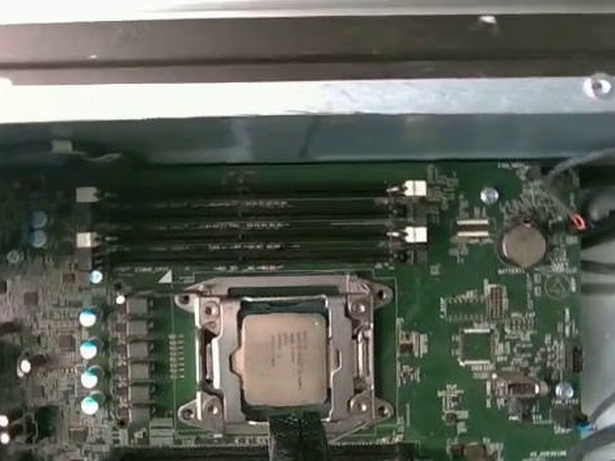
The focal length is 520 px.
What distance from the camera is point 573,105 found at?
0.102m

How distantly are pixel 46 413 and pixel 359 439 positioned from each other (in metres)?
0.151

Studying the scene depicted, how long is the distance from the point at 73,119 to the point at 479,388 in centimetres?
22.6

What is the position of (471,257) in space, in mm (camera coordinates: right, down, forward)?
(78, 13, 255)

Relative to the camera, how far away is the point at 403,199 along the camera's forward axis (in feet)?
0.798

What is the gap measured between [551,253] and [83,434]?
0.792 ft

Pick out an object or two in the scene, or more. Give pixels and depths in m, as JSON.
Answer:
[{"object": "cpu", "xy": [281, 355], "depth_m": 0.239}]

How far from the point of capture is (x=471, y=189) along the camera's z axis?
10.02 inches

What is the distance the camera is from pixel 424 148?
0.738 feet

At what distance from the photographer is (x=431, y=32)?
9.8 cm

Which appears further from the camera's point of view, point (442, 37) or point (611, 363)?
point (611, 363)

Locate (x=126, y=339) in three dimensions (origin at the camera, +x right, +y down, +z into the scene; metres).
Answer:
(-0.086, 0.052, 0.241)

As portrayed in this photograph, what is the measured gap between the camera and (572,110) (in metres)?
0.102

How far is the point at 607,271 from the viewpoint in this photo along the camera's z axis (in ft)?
0.903

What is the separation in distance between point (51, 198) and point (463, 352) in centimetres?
21.1

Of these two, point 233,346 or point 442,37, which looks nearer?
point 442,37

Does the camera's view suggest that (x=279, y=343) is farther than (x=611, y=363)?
No

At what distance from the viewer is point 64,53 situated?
94 millimetres
